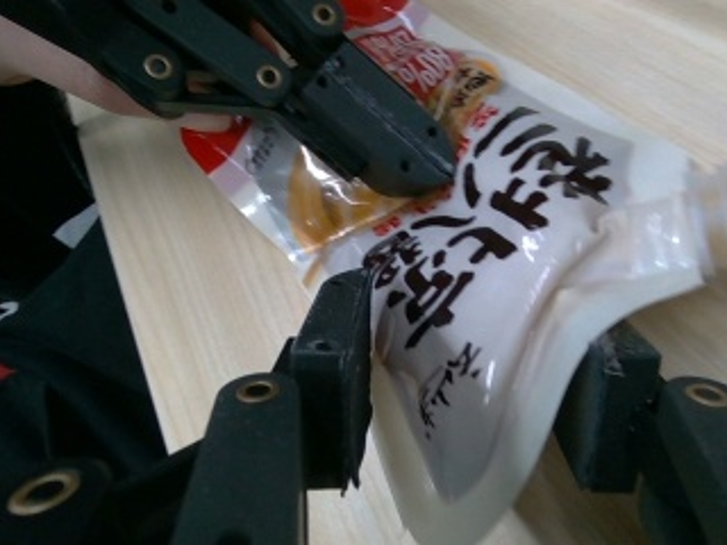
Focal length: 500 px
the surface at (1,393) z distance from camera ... 27 cm
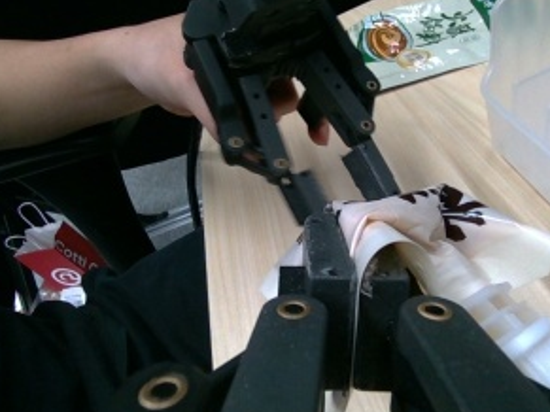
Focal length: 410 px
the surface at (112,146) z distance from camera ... 39 cm
